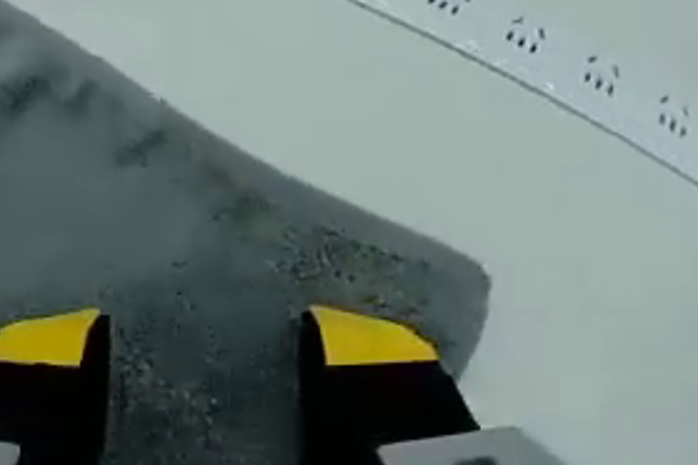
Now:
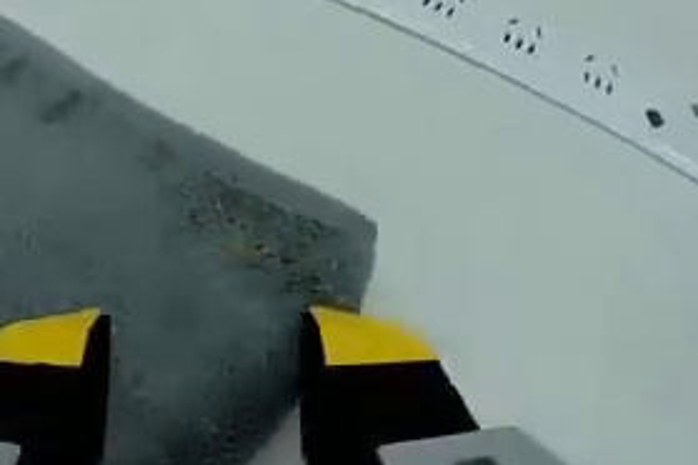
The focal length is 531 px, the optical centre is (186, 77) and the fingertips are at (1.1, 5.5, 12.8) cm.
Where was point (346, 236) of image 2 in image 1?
[436, 270]
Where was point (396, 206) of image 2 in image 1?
[490, 251]
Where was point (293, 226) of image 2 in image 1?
[367, 256]
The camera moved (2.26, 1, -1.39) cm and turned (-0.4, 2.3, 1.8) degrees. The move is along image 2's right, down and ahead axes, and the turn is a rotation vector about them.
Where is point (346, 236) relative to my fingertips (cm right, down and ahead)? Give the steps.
Same point in image 1: (436, 270)
Lens distortion: too large to triangulate
Depth ~ 14.3 cm
Right of the camera ~ 4.6 cm
Down from the camera ~ 4.6 cm
From the fingertips = (right, down, depth) - fingertips = (4.6, 4.6, 14.3) - (1.1, 5.5, 12.8) = (3.5, -0.9, 1.5) cm
Is that point where the fingertips would close? no
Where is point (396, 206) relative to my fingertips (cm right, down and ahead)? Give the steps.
Same point in image 1: (490, 251)
Lens distortion: too large to triangulate
Depth ~ 15.6 cm
Right of the camera ~ 6.7 cm
Down from the camera ~ 4.1 cm
From the fingertips = (right, down, depth) - fingertips = (6.7, 4.1, 15.6) - (1.1, 5.5, 12.8) = (5.6, -1.4, 2.8) cm
Is that point where the fingertips would close? no
